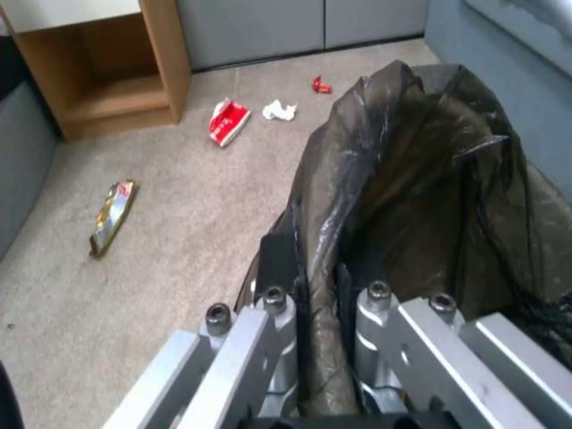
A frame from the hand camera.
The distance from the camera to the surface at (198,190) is 0.810 m.
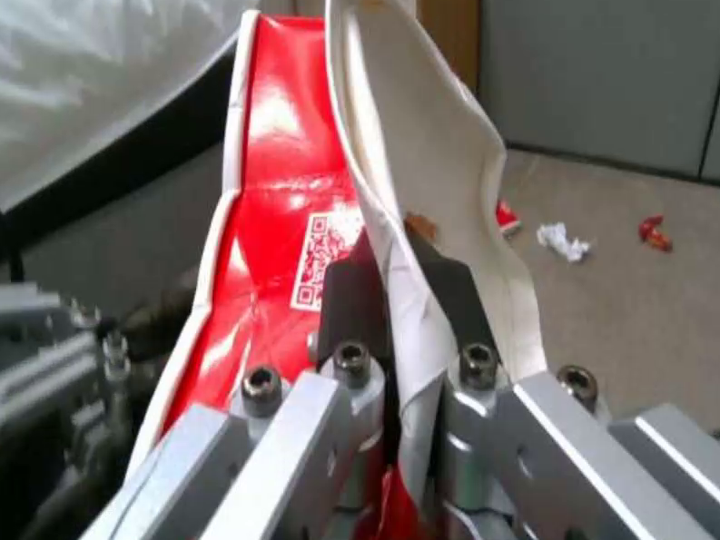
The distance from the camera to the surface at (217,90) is 1.073 m.
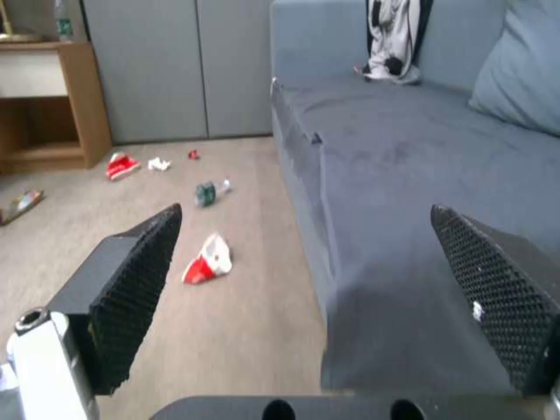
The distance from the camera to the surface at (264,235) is 0.970 m.
